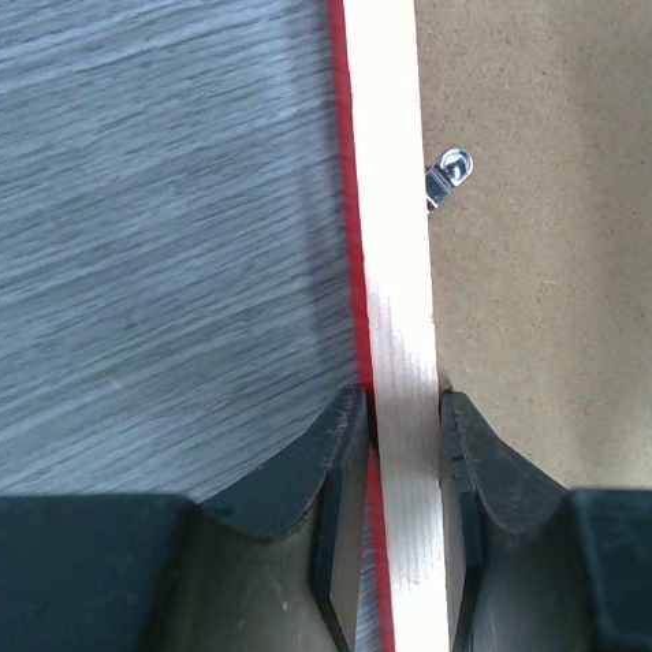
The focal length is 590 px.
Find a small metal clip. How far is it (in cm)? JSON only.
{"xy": [449, 171], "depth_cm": 14.7}
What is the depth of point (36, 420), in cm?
13.2
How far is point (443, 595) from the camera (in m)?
0.152
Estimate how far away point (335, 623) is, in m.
0.096
